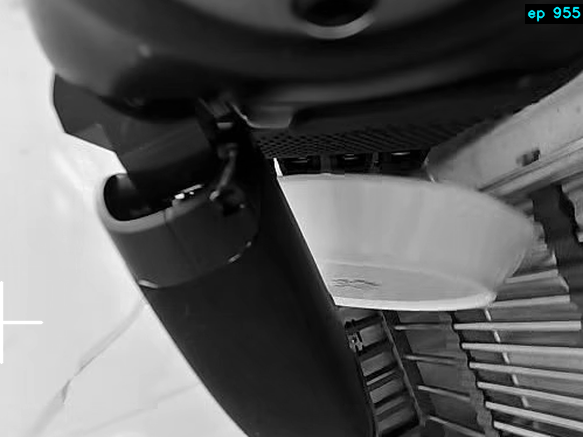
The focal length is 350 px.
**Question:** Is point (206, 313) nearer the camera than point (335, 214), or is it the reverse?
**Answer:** point (206, 313)

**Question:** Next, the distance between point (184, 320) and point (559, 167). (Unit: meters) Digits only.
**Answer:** 0.173

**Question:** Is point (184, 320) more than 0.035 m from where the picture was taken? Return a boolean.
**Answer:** true

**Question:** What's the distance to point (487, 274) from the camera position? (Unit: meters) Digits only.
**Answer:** 0.143

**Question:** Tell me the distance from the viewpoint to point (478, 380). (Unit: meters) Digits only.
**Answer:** 0.257

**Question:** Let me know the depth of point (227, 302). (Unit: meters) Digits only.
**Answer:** 0.062

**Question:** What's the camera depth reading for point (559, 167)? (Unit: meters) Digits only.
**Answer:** 0.155

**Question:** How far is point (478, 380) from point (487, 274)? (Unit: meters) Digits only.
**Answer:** 0.166

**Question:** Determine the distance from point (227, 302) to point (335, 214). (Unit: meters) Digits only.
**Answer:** 0.082

